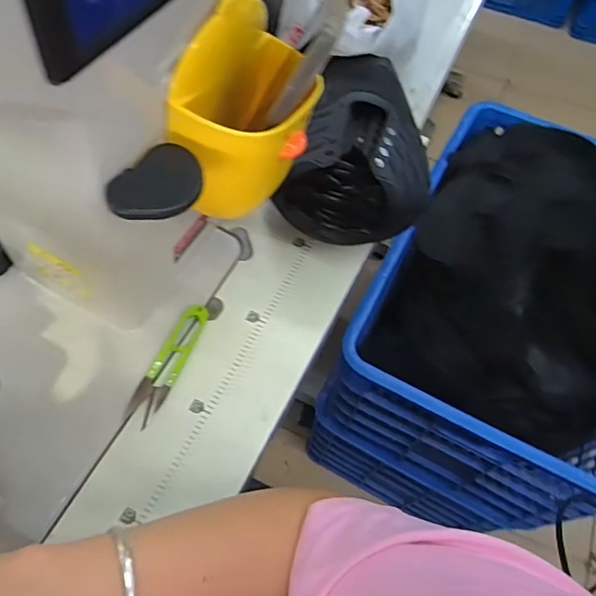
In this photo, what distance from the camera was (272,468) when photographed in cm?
118.7

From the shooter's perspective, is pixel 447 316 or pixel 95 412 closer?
pixel 95 412

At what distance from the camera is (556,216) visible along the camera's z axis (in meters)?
0.786

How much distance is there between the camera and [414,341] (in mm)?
785

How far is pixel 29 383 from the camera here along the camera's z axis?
0.431m

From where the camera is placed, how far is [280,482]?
3.866ft

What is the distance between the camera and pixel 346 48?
0.519 meters

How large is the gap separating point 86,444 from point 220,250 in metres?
0.220

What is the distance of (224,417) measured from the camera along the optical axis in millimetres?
444

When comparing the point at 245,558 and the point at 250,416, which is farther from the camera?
the point at 250,416

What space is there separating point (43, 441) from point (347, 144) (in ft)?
1.243

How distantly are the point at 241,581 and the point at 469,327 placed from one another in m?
0.539

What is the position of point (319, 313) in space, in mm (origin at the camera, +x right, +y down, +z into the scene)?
(21, 15, 494)

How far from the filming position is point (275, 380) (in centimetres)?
46.1

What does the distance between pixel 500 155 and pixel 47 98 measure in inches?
32.10

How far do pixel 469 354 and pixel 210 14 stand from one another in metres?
0.591

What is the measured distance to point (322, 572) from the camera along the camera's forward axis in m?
0.278

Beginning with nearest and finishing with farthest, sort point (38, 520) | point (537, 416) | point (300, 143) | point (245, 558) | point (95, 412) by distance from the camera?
point (245, 558)
point (300, 143)
point (38, 520)
point (95, 412)
point (537, 416)

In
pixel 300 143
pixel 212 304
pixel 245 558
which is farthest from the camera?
pixel 212 304

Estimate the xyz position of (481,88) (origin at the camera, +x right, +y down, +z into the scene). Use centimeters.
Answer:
(64.3, -73.7, 179.0)

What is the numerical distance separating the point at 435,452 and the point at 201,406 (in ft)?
1.487

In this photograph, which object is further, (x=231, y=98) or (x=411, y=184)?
(x=411, y=184)

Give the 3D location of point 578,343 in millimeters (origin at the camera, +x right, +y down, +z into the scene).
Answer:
(400, 65, 728)
